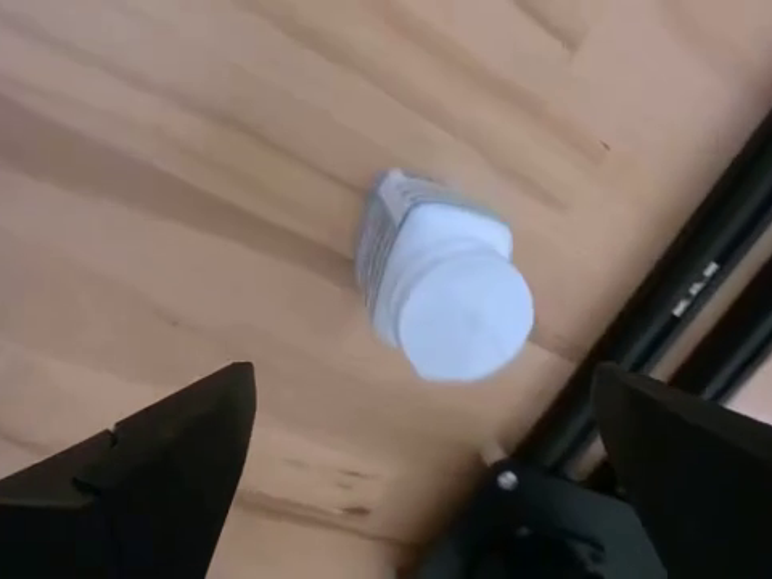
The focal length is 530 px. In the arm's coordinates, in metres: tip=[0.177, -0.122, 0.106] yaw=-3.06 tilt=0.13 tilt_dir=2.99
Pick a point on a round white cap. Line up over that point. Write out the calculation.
Round white cap: at (465, 320)
Spot straight below the gripper: (400, 305)
Offset right in the image ≈ 0.019 m
Offset up in the image ≈ -0.005 m
Image right, in the arm's axes = (cos(yaw), sin(yaw)) = (cos(-3.06), sin(-3.06)) = (-0.997, -0.082)
Image up, in the arm's axes = (-sin(yaw), cos(yaw)) = (0.082, -0.997)
Move = offset right · image right + offset up · image up = 0.019 · (-0.997, -0.082) + (-0.005) · (0.082, -0.997) = (-0.019, 0.003) m
Goal = tip + move = (0.177, -0.122) + (-0.019, 0.003) = (0.158, -0.119) m
Distance to move = √((-0.019)² + 0.003²) = 0.019 m
Lined up before moving (within 0.02 m)? 0.019 < 0.02, so yes
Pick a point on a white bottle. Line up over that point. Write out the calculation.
White bottle: at (446, 291)
Spot straight below the gripper: (400, 305)
Offset right in the image ≈ 0.013 m
Offset up in the image ≈ 0.004 m
Image right, in the arm's axes = (cos(yaw), sin(yaw)) = (cos(-3.06), sin(-3.06)) = (-0.997, -0.082)
Image up, in the arm's axes = (-sin(yaw), cos(yaw)) = (0.082, -0.997)
Move = offset right · image right + offset up · image up = 0.013 · (-0.997, -0.082) + 0.004 · (0.082, -0.997) = (-0.013, -0.005) m
Goal = tip + move = (0.177, -0.122) + (-0.013, -0.005) = (0.164, -0.127) m
Distance to move = √((-0.013)² + (-0.005)²) = 0.014 m
Lined up before moving (within 0.02 m)? 0.014 < 0.02, so yes
